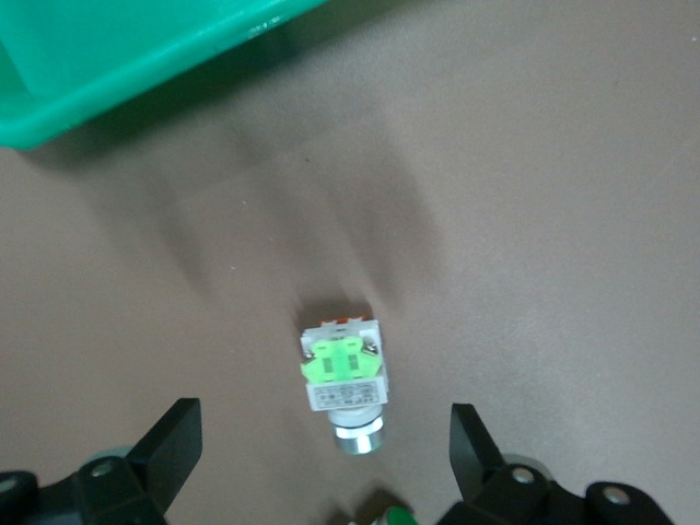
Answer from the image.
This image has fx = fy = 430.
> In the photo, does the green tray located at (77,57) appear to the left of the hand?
yes
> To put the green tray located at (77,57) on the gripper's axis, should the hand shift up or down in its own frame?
up
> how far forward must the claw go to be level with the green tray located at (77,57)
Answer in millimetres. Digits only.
45
